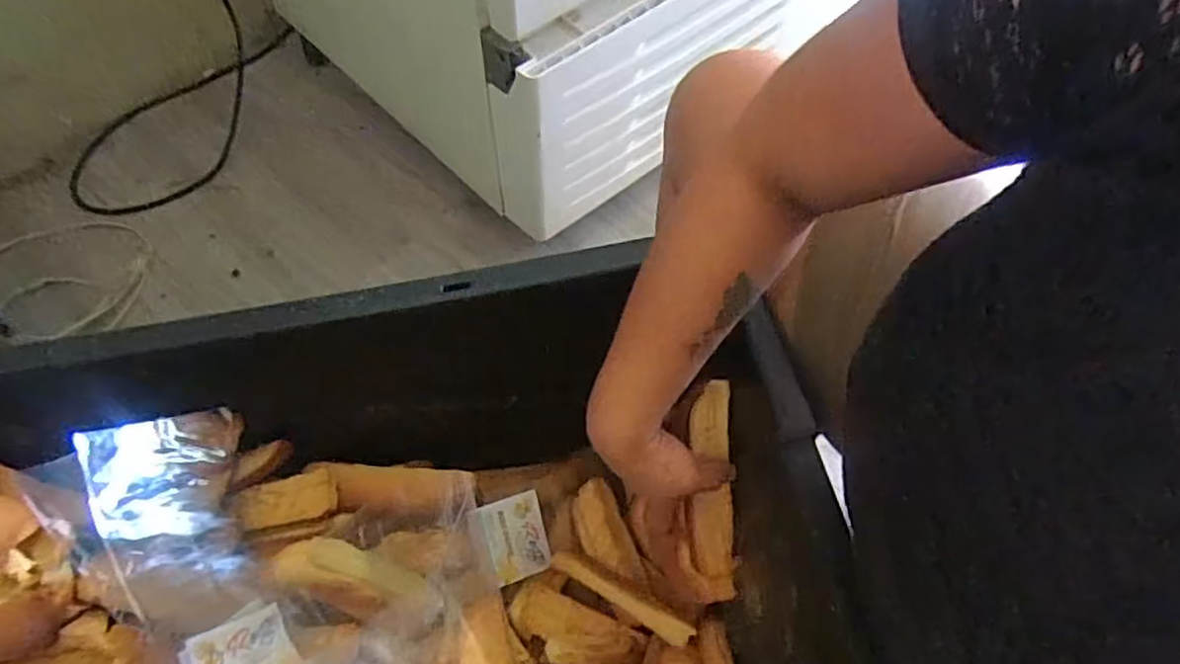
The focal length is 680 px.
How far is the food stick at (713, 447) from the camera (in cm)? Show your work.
Edge pixels: (709, 381), (713, 577)
True size: about 14.1 cm
Size in pixels = sqrt((713 - 709)^2 + (577 - 381)^2) = 196 px
Distance = focal length * true size / size in pixels = 680 * 14.1 / 196 = 48.9 cm
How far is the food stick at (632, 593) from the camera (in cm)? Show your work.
Edge pixels: (558, 551), (690, 639)
True size: about 13.4 cm
Size in pixels = sqrt((690 - 558)^2 + (639 - 551)^2) = 159 px
Distance = focal length * true size / size in pixels = 680 * 13.4 / 159 = 57.3 cm
